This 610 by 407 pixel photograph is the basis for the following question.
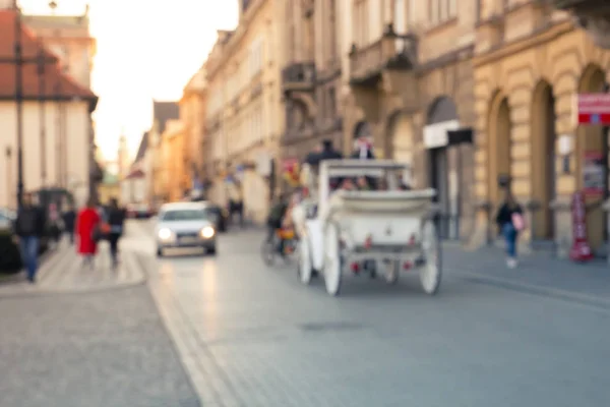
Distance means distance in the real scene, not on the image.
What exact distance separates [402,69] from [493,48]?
621cm

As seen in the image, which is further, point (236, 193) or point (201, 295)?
point (236, 193)

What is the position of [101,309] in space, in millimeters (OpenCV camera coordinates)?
(-2792, 1455, 14953)

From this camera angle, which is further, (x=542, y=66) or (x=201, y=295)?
(x=542, y=66)

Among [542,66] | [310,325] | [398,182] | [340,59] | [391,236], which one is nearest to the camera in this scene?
[310,325]

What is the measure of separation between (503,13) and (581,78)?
4287 millimetres

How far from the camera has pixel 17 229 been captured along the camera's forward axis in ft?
65.0

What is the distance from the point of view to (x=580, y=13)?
62.1 feet

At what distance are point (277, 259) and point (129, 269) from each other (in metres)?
3.97

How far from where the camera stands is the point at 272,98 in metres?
60.3

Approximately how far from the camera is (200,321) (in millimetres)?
13023

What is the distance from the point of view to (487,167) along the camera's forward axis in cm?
2731

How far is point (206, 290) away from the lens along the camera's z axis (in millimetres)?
17812

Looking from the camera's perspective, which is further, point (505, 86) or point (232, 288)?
point (505, 86)

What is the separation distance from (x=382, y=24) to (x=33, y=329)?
25.0m

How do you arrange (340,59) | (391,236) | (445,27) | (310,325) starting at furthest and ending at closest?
(340,59), (445,27), (391,236), (310,325)

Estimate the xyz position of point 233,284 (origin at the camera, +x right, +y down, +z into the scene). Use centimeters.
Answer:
(-125, 141, 1898)

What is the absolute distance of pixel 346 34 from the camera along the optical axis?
4084 cm

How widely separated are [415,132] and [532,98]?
8119 millimetres

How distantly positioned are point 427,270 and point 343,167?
2905 mm

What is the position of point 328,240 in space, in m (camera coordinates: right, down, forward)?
(0.36, 0.55, 16.27)

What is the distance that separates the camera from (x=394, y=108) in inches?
1318

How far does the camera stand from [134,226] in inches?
2901
